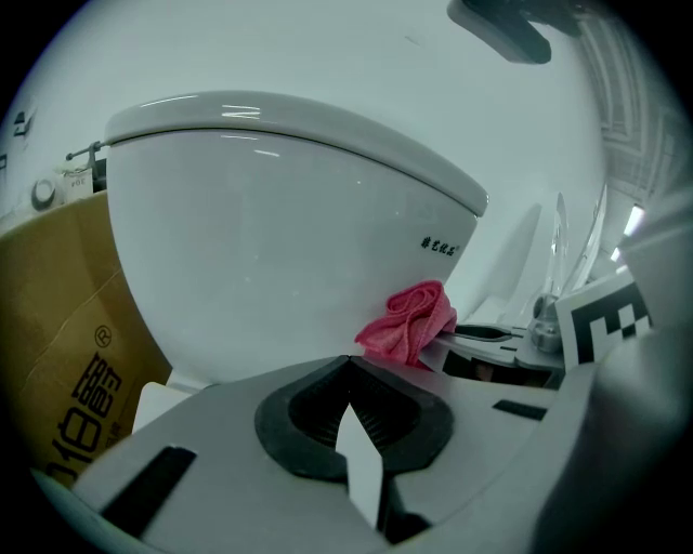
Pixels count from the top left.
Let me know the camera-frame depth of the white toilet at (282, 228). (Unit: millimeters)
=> Approx. 101mm.
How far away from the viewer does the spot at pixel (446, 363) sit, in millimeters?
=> Approx. 103mm.
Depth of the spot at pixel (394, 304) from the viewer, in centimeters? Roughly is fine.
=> Approx. 14cm.
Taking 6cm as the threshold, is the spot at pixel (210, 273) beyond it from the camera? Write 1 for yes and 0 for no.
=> 1
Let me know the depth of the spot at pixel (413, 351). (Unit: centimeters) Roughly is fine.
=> Approx. 11cm.
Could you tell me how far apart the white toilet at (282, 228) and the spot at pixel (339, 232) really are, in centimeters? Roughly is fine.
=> Approx. 4cm.
